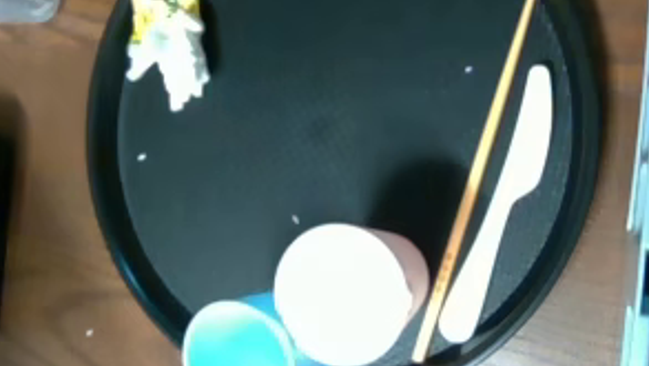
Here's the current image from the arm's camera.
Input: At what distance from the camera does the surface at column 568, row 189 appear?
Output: About 0.419 m.
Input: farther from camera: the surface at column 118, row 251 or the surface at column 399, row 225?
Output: The surface at column 118, row 251.
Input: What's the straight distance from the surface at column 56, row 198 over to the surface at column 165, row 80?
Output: About 0.138 m.
